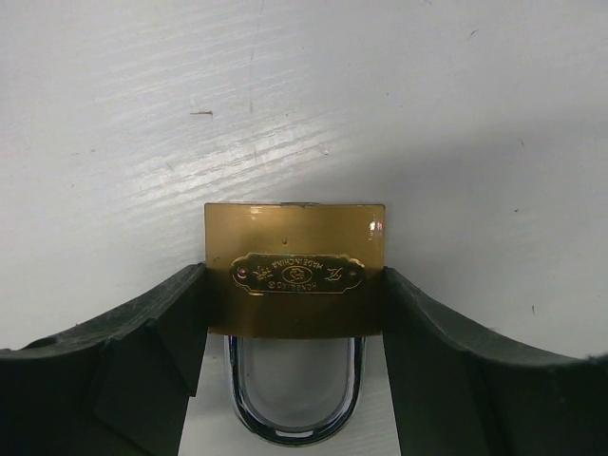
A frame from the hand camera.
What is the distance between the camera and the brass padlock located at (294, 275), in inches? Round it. 5 in or so.
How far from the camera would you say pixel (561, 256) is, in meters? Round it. That's 0.15 m.
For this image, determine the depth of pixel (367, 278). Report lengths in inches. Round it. Estimated at 5 in.
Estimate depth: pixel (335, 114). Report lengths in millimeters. About 146 mm from the camera.
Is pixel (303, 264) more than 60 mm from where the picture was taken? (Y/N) Y
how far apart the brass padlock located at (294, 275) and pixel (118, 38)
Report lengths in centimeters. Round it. Somewhere around 11 cm.
